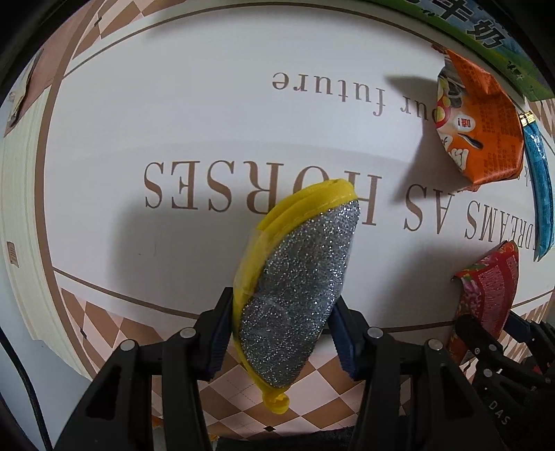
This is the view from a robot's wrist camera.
Given the spot at (x=221, y=353) and the spot at (x=198, y=255), return the one farther from the camera.
A. the spot at (x=198, y=255) B. the spot at (x=221, y=353)
-> A
need distance the spot at (x=198, y=255) to the white printed mat near (x=173, y=121)
A. 6.7 cm B. 3.7 cm C. 2.0 cm D. 12.3 cm
-> A
Estimate the camera's range to the white printed mat near (x=173, y=121).
A. 8.2 cm B. 3.9 cm
-> A
How far off is the spot at (x=459, y=282) from whoever took this picture?
A. 10.0 cm B. 3.0 cm C. 6.7 cm D. 4.5 cm
-> A
What's the z-distance of the spot at (x=164, y=185) from the camera?
A. 8.9 cm B. 5.5 cm
-> A
